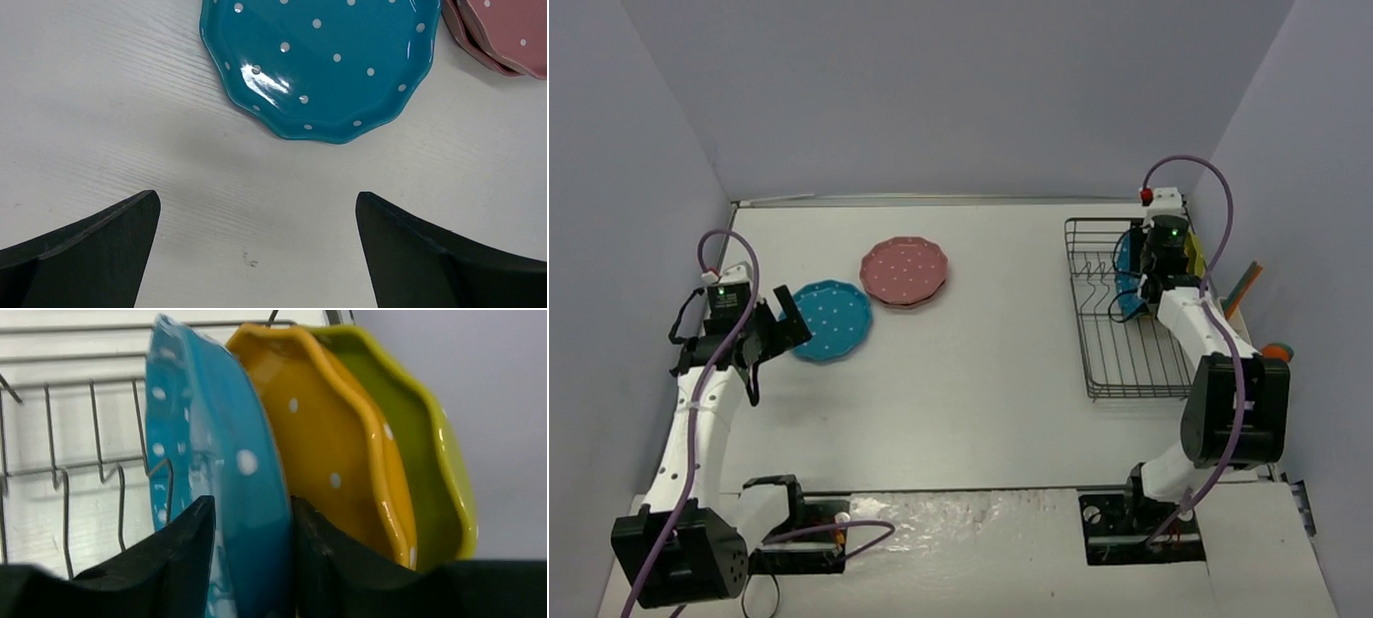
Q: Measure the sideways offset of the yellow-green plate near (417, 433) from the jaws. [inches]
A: 2.5 right
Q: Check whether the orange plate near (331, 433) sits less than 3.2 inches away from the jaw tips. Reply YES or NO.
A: YES
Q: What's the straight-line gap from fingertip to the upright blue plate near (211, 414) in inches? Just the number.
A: 1.8
